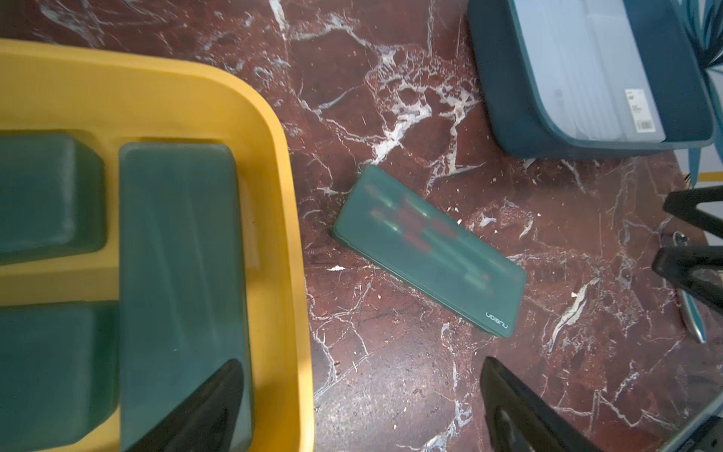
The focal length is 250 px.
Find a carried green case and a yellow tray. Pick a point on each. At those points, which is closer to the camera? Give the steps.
Carried green case: at (388, 225), depth ≈ 22.7 cm
Yellow tray: at (116, 99), depth ≈ 15.4 cm
Depths: 15.4 < 22.7
Answer: yellow tray
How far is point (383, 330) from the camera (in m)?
0.233
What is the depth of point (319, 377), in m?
0.208
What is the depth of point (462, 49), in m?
0.326
